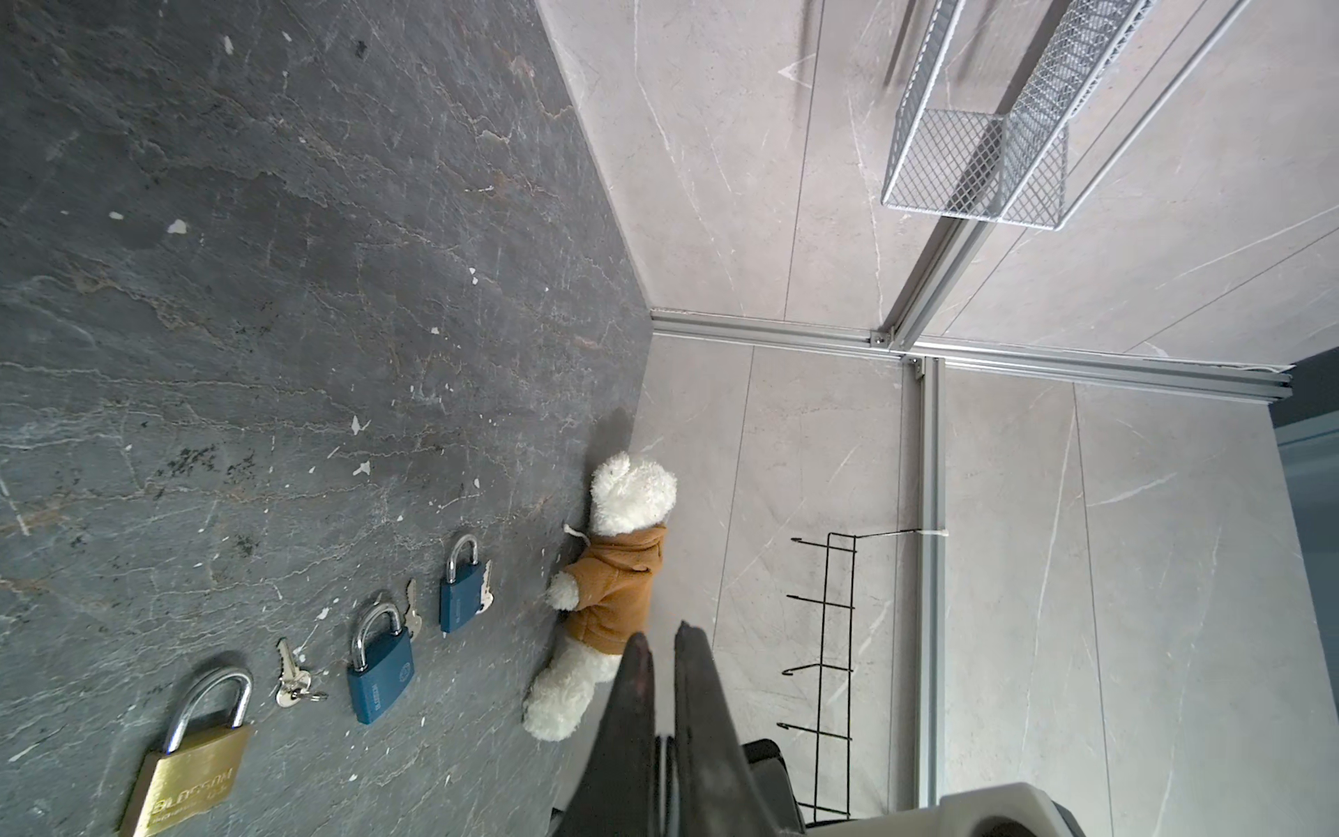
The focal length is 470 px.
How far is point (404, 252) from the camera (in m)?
0.273
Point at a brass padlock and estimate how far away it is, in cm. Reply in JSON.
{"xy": [188, 777], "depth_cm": 18.8}
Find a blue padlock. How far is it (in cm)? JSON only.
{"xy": [383, 658], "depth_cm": 27.7}
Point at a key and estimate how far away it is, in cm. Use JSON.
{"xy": [411, 614], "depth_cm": 31.5}
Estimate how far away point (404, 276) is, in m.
0.276
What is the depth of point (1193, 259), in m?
0.521
